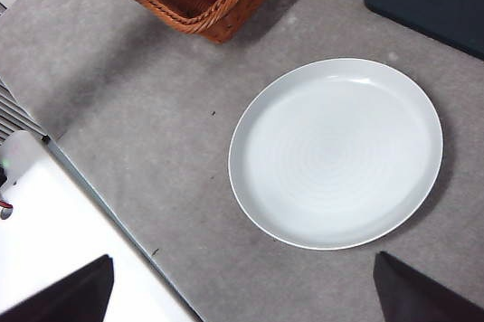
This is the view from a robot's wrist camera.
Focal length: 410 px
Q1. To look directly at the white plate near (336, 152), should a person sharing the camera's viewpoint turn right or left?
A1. right

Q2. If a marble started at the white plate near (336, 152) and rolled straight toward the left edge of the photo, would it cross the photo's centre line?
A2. yes

